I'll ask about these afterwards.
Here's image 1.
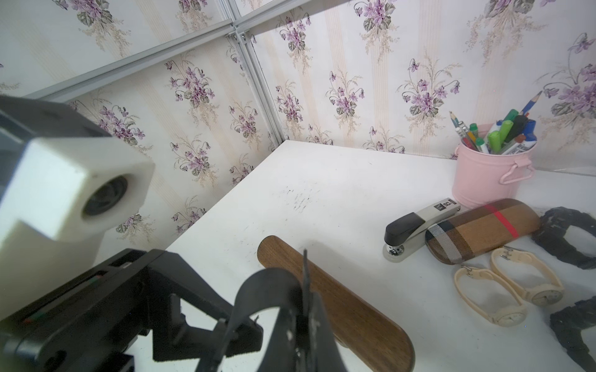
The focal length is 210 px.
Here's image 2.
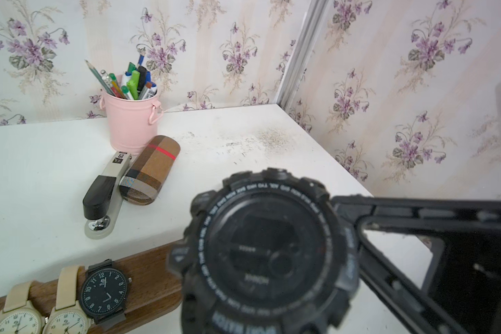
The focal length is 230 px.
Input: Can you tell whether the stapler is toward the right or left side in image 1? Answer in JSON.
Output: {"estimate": "right"}
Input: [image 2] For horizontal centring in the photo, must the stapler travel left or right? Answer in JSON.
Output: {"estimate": "right"}
